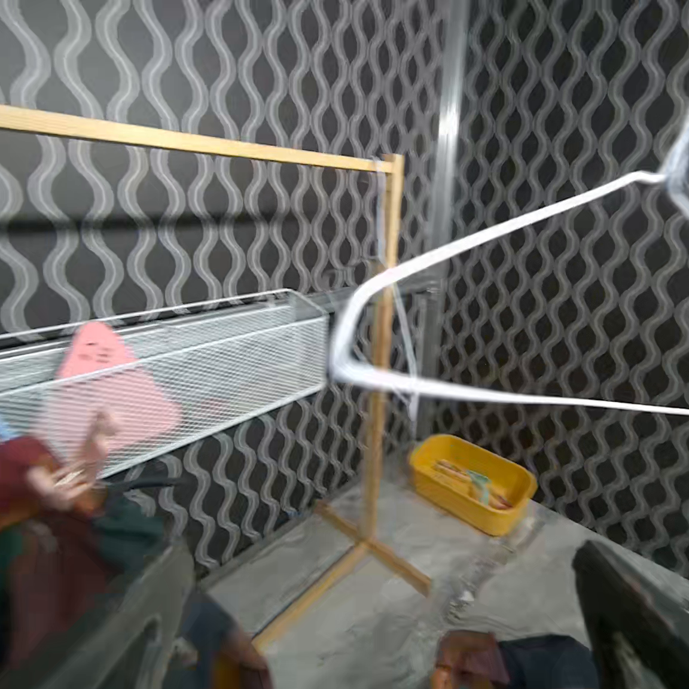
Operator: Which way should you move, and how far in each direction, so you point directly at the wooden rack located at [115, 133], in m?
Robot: The offset is 0.183 m left and 0.082 m up.
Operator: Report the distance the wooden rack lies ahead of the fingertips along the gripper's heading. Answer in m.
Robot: Roughly 0.241 m.
